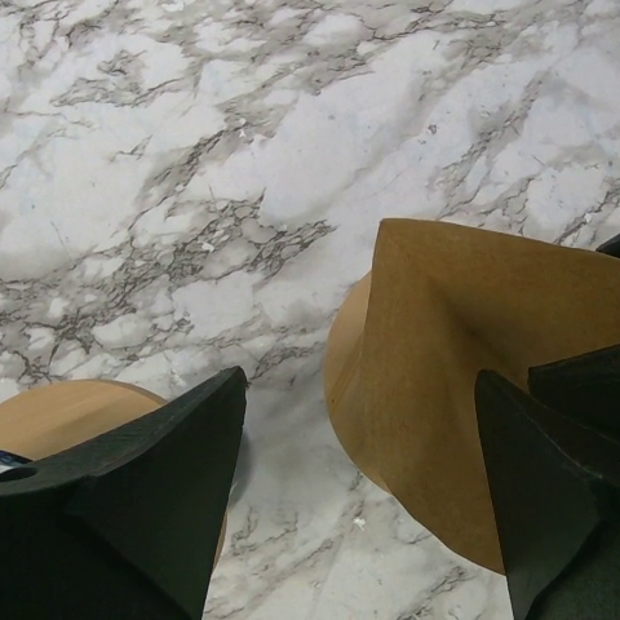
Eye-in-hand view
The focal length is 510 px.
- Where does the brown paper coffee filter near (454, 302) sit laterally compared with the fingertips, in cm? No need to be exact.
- right by 3 centimeters
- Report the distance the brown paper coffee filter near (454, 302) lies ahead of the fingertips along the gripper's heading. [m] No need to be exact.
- roughly 0.01 meters
